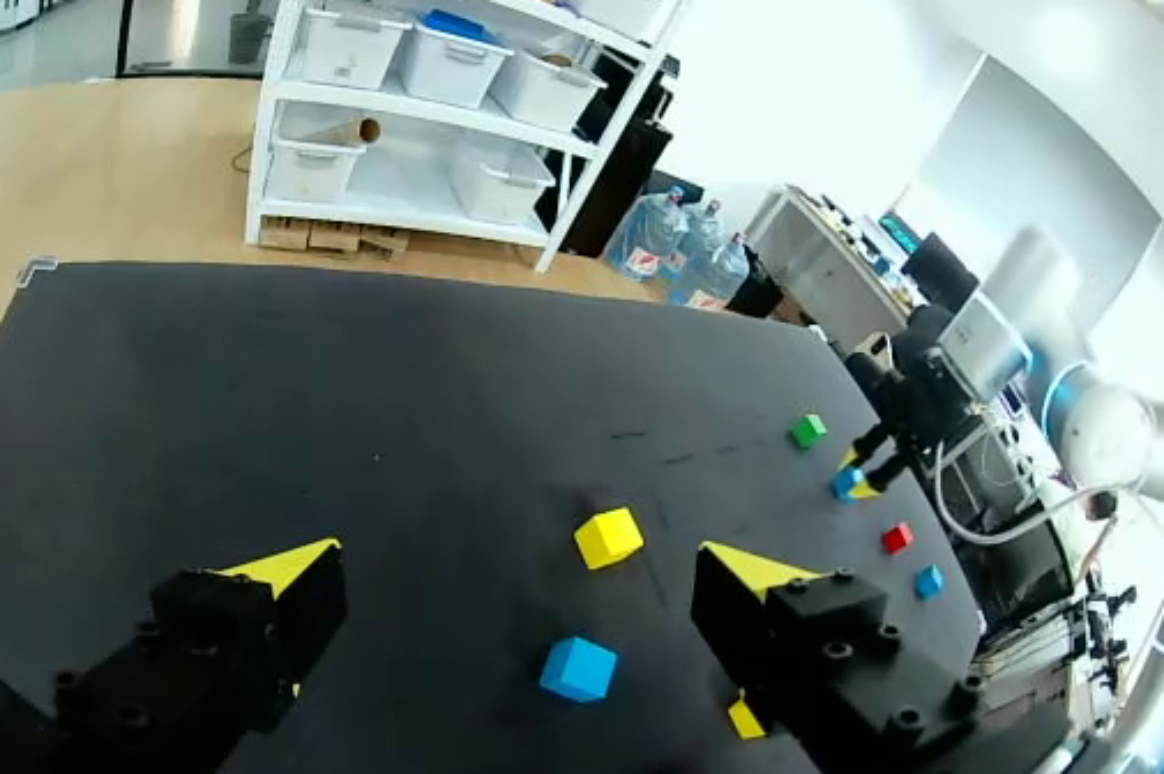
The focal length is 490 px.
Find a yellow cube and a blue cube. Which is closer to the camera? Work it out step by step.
Yellow cube: pixel (611, 535), depth ≈ 30.2 cm
Blue cube: pixel (579, 666), depth ≈ 23.2 cm
Compare the depths: 23.2 < 30.2
Closer: blue cube
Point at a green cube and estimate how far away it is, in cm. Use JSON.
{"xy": [810, 429], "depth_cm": 51.7}
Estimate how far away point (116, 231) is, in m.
1.15
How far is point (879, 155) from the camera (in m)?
2.28
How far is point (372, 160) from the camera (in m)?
1.63
